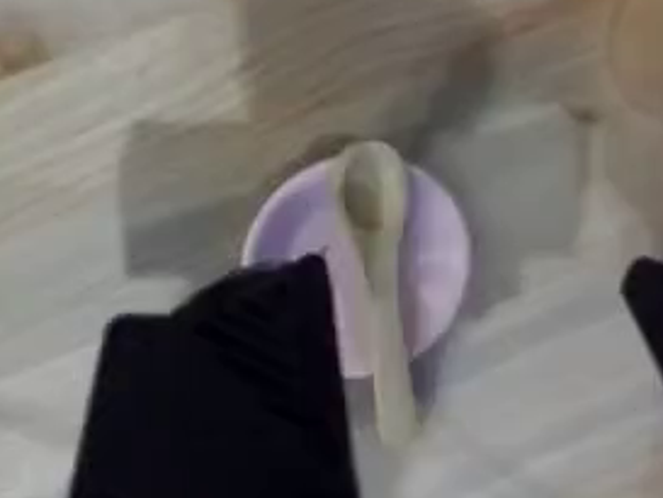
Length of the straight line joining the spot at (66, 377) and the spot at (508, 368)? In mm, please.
161 mm
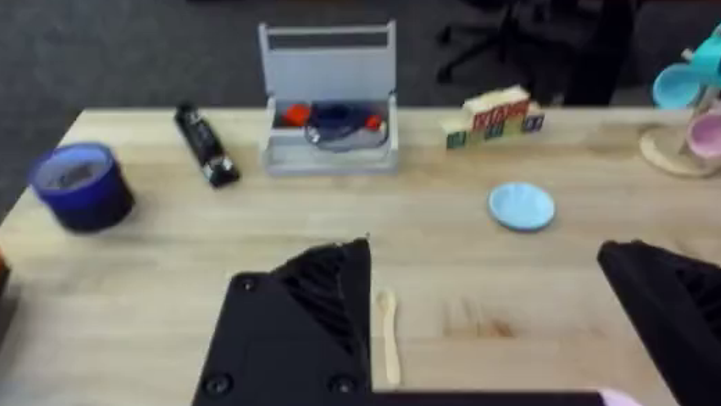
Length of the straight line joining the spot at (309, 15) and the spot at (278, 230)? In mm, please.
2702 mm
